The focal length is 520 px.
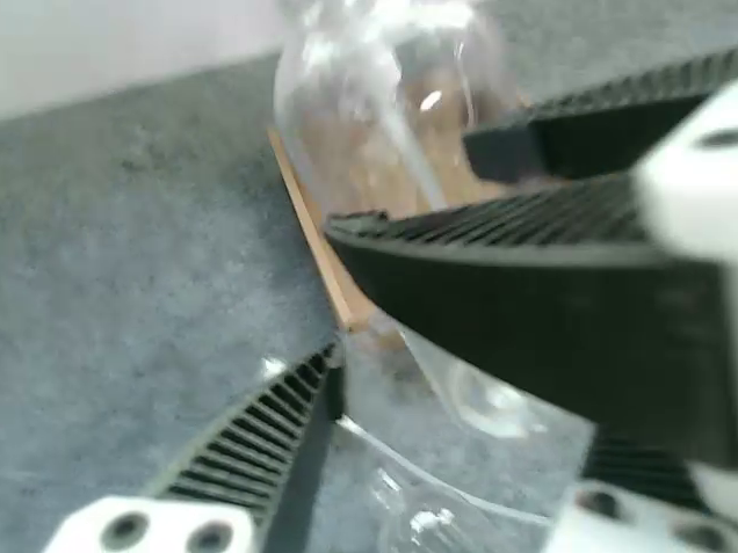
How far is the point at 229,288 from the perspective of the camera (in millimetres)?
296

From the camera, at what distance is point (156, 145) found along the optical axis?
1.194ft

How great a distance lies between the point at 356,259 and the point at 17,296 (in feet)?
0.94

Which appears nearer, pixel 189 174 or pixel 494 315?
pixel 494 315

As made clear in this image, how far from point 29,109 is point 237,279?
0.24 metres

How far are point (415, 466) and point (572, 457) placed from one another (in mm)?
71

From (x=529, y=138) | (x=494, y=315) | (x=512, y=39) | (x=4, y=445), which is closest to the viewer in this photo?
(x=494, y=315)

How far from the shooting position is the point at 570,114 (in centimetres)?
10.7

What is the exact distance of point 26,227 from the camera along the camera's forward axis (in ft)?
1.08

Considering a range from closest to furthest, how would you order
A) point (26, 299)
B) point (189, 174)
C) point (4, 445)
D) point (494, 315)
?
point (494, 315)
point (4, 445)
point (26, 299)
point (189, 174)

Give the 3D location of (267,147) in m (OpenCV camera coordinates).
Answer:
(-0.069, -0.088, 0.357)

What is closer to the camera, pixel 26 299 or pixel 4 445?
pixel 4 445

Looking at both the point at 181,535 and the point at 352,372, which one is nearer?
the point at 181,535

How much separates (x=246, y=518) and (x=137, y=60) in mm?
413

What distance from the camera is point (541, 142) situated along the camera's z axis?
112mm

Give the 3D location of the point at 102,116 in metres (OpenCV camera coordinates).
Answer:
(-0.194, -0.117, 0.383)

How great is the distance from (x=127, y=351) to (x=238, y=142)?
0.529 ft

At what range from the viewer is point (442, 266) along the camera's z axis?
0.07 metres

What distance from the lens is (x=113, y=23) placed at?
14.80 inches

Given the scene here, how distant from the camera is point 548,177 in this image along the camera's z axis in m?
0.11

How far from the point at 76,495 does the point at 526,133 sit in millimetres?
246

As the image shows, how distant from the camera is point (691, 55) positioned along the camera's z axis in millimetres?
390

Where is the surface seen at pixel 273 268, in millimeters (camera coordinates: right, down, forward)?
(-55, -5, 302)
